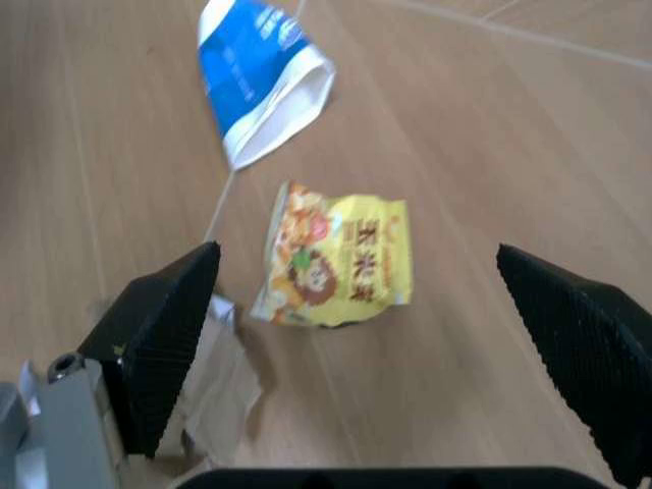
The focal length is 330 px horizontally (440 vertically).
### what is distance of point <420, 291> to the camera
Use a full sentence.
The z-distance from the camera to point <420, 291> is 0.282 m.

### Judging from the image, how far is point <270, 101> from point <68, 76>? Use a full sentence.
The segment joining point <270, 101> and point <68, 76> has a length of 0.265 m.

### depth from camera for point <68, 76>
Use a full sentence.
The camera is separated from point <68, 76> by 0.375 m.

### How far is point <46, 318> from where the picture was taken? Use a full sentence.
Point <46, 318> has a depth from the camera of 0.284 m.

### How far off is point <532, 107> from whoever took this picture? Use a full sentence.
In camera coordinates, point <532, 107> has a depth of 0.340 m.

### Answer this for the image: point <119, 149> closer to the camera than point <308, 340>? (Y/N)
N

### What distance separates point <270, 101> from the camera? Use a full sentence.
Point <270, 101> appears at a camera distance of 0.294 m.

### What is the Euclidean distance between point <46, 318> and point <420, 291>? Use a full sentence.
Going straight from point <46, 318> to point <420, 291> covers 0.327 m.

